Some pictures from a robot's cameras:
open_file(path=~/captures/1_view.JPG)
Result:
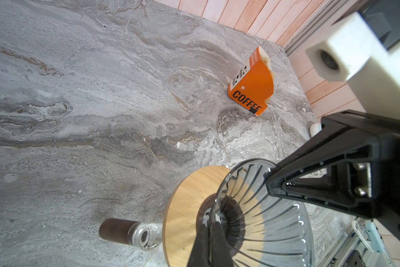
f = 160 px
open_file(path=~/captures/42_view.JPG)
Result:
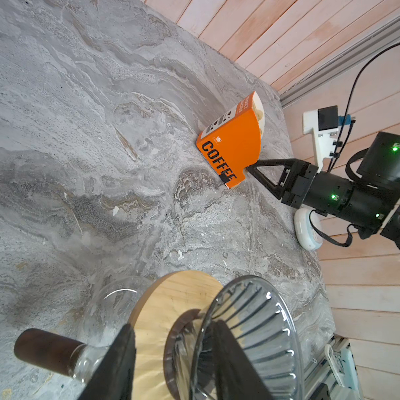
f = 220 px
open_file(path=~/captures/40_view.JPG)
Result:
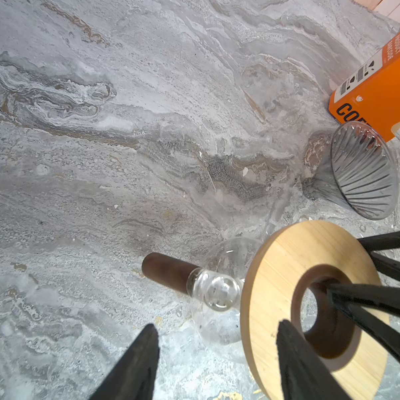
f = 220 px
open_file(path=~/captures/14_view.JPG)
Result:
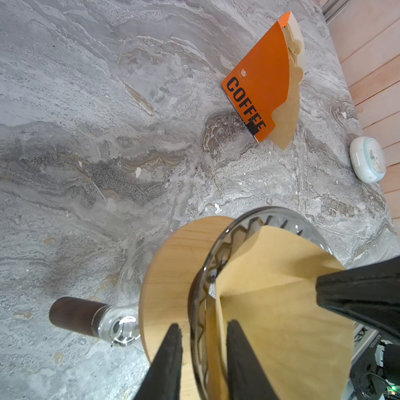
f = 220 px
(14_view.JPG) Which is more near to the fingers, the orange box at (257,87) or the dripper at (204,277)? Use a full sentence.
From the fingertips, the nearer of the orange box at (257,87) and the dripper at (204,277) is the dripper.
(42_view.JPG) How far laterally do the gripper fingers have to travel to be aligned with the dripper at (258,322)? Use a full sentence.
Measured sideways from the fingers, the position of the dripper at (258,322) is 2.7 inches right.
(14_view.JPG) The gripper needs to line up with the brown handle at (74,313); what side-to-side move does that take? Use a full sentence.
The horizontal offset in the image from the tool tip to the brown handle at (74,313) is 3.7 inches left.
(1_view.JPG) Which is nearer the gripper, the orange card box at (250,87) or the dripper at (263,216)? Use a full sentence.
Out of the dripper at (263,216) and the orange card box at (250,87), the TCP is closer to the dripper.
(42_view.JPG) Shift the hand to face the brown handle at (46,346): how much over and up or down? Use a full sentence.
Lining up the fingers on the brown handle at (46,346) means moving them 3.6 inches left and 2.9 inches down.
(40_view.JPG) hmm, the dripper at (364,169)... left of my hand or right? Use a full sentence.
Horizontally, the dripper at (364,169) is offset from the gripper to the right.
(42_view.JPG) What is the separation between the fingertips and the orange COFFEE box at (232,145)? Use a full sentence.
From the end effector fingertips to the orange COFFEE box at (232,145) it is 13.6 inches.
